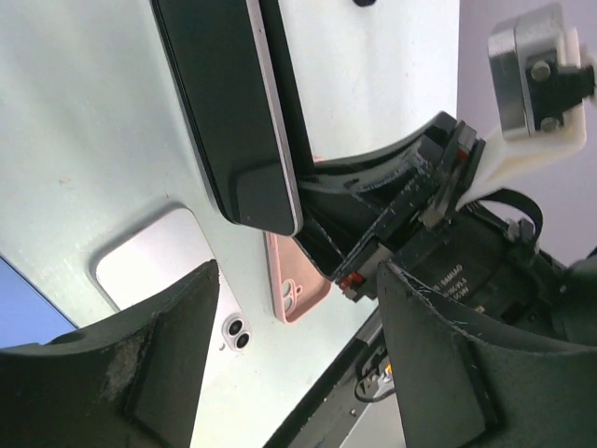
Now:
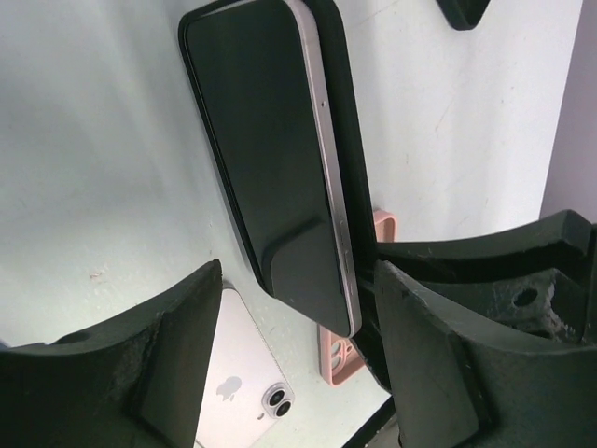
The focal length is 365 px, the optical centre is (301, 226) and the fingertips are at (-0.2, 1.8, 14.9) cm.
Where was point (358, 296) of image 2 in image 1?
[298, 193]
